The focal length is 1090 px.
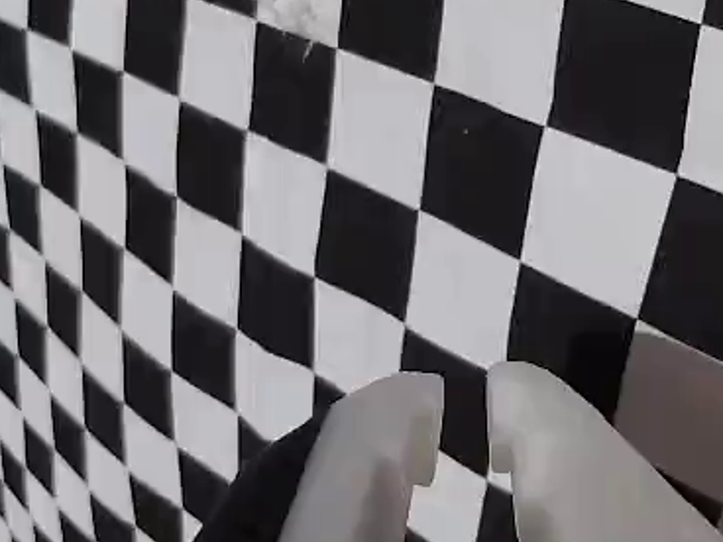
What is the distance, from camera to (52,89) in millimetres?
233

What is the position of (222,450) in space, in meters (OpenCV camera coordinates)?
(-0.029, 0.038, 0.222)

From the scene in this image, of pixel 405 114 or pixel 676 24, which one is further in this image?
pixel 405 114

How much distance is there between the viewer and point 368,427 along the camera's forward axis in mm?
107

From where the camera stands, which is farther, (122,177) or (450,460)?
(122,177)

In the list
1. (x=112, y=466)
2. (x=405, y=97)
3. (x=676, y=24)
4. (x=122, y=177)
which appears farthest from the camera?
(x=112, y=466)

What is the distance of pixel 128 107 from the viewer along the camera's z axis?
8.35 inches

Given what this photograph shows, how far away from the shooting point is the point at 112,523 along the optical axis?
0.903ft

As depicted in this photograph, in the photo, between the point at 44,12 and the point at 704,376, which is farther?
the point at 44,12

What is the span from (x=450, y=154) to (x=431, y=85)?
0.41 inches

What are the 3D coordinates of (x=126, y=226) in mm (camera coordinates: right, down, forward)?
(-50, -9, 225)

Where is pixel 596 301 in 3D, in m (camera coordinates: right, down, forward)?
(0.032, 0.004, 0.144)

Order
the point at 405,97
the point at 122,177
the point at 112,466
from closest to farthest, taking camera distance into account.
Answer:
the point at 405,97, the point at 122,177, the point at 112,466

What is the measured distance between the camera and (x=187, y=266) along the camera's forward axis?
0.695 ft

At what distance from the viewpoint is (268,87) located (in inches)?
7.06

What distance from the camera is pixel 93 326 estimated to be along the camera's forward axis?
0.816 ft

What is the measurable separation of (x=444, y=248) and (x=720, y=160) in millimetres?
49

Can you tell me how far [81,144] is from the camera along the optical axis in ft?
0.755

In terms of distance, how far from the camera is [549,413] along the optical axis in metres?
0.107

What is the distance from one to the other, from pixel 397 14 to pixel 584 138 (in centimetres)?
3.5

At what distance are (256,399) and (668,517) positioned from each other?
13.0cm

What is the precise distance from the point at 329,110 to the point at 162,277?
6.6cm

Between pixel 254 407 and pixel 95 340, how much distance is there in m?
0.060
